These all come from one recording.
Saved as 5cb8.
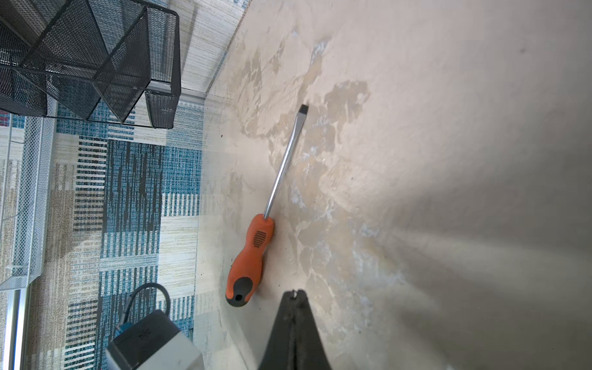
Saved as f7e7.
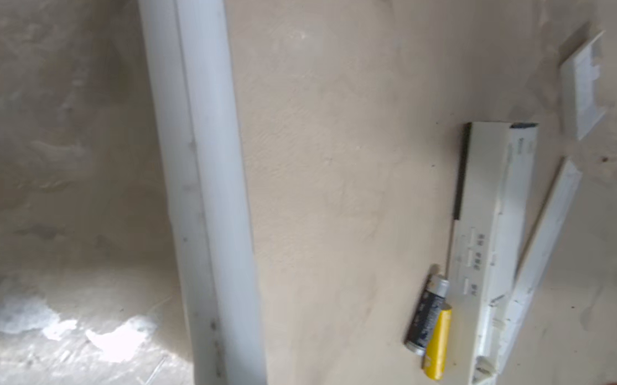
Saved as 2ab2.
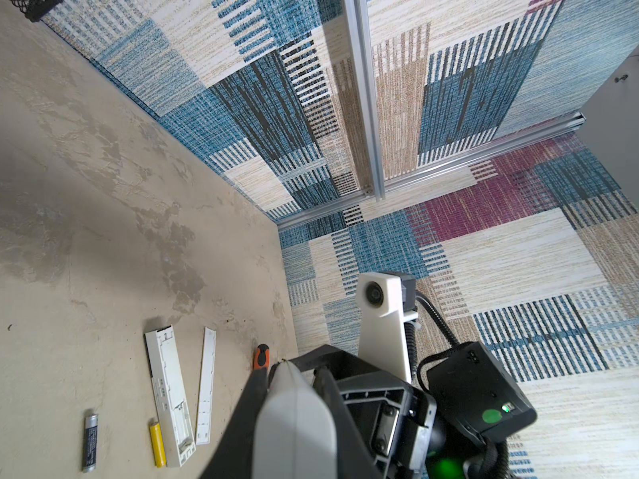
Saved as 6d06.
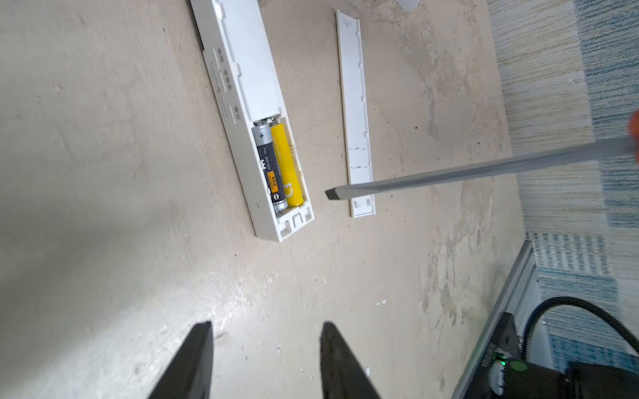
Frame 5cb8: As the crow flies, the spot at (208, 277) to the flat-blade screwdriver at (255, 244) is 34.2 cm.
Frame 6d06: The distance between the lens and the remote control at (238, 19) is 13.9 cm.
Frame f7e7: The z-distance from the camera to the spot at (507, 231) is 22.3 cm.
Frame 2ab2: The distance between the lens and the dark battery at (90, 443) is 23.3 cm.
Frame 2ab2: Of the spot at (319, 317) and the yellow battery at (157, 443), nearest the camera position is the yellow battery at (157, 443).
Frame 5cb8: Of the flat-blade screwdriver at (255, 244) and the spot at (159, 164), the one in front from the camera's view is the flat-blade screwdriver at (255, 244).
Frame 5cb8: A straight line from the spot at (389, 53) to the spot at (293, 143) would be 8.9 cm long.
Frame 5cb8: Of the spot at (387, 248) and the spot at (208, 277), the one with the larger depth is the spot at (208, 277).
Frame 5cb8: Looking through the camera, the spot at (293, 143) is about 17.5 cm away.
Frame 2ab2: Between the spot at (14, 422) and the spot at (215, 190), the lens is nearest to the spot at (14, 422).
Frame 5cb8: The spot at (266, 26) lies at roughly 24.2 cm from the camera.
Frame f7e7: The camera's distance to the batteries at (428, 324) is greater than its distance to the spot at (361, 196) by 4.1 cm.
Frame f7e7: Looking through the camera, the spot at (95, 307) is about 11.1 cm away.
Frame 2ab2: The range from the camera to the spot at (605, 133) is 78.6 cm.
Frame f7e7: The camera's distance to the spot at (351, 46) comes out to 16.3 cm.
